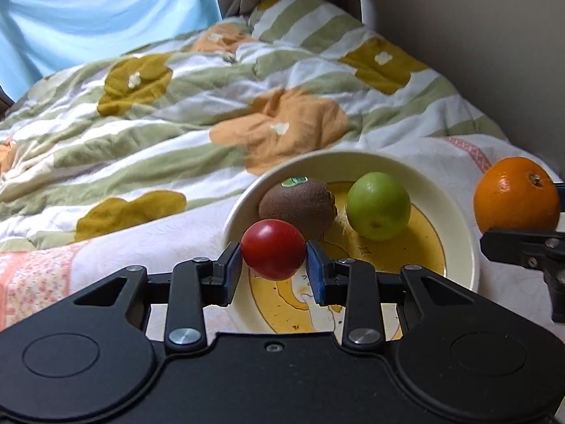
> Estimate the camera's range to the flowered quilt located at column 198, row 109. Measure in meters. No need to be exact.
0.68
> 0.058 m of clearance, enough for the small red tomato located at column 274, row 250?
Yes.
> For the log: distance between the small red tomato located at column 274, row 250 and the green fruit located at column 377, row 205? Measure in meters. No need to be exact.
0.11
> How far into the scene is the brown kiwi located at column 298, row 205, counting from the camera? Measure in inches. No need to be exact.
9
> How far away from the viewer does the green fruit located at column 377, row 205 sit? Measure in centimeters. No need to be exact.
21
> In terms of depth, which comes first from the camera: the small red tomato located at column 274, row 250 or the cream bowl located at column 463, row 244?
small red tomato
